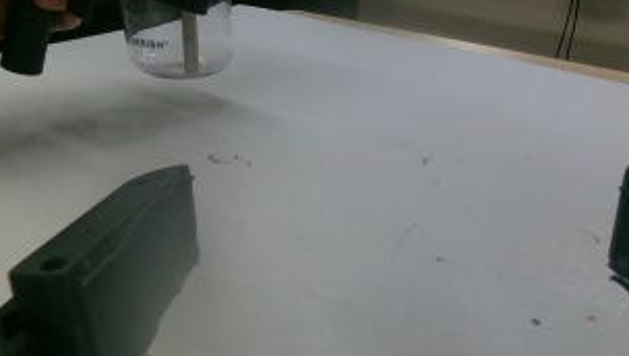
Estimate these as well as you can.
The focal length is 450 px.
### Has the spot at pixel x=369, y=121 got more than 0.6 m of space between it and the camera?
no

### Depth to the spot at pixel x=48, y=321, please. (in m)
roughly 0.063 m

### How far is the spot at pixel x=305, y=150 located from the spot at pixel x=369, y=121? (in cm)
roughly 5.9 cm

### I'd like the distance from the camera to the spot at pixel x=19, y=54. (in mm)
roughly 303 mm

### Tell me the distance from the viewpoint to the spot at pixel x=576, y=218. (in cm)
roughly 21.4 cm

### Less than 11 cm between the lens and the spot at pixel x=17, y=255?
no

